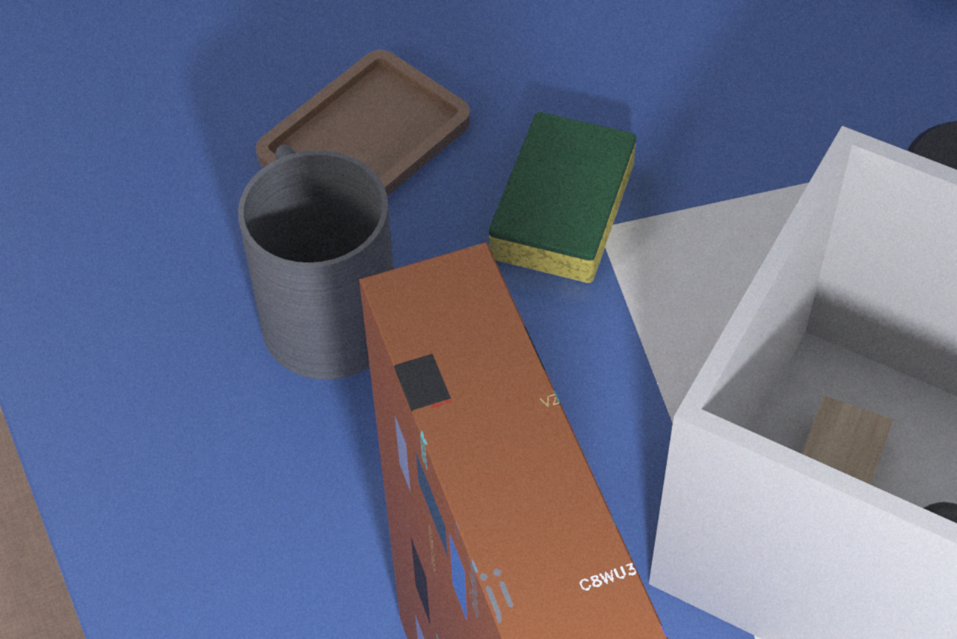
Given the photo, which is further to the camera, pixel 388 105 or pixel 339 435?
pixel 388 105

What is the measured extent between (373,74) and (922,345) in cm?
40.3

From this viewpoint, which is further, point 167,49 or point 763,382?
point 167,49

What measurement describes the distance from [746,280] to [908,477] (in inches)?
6.27

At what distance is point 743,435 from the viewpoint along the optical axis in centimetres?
76.8

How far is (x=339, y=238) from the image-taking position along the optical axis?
1.01 meters

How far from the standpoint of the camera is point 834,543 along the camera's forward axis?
78.7 centimetres

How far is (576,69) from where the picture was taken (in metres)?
1.13

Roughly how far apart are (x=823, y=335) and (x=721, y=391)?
21.0cm

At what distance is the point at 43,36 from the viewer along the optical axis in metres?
1.16

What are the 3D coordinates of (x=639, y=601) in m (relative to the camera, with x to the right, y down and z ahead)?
(0.055, 0.095, 0.576)

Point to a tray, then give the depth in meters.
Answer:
(374, 119), 1.105 meters

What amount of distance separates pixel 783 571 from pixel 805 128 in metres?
0.37

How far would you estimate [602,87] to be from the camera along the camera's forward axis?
3.684 ft

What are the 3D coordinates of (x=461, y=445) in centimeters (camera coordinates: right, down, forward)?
(-0.6, 4.5, 61.2)

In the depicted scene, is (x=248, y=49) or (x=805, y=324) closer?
(x=805, y=324)

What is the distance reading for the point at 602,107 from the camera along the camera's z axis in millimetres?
1113

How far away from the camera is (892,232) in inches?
35.46
